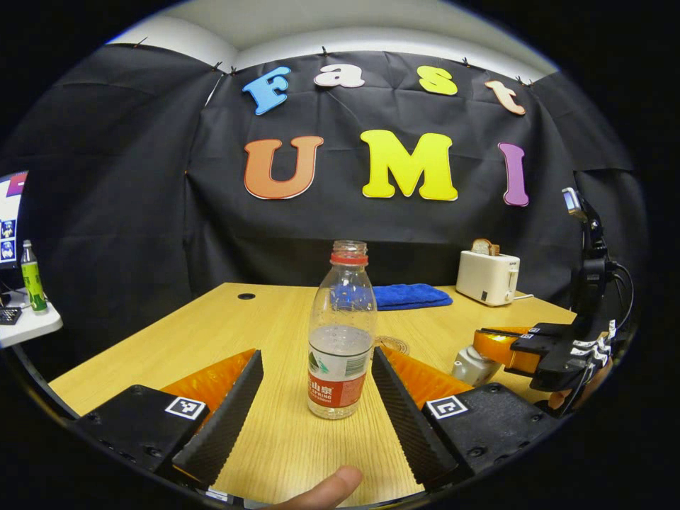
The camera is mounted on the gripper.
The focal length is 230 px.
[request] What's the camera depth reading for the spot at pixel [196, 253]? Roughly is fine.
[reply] around 724 mm
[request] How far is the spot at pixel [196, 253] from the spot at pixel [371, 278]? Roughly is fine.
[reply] around 643 mm
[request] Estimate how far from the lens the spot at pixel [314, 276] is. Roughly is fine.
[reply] around 741 mm
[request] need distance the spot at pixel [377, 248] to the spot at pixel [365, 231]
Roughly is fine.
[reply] around 71 mm
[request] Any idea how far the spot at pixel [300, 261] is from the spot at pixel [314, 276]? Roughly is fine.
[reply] around 73 mm
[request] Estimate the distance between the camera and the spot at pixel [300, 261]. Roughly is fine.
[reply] around 736 mm
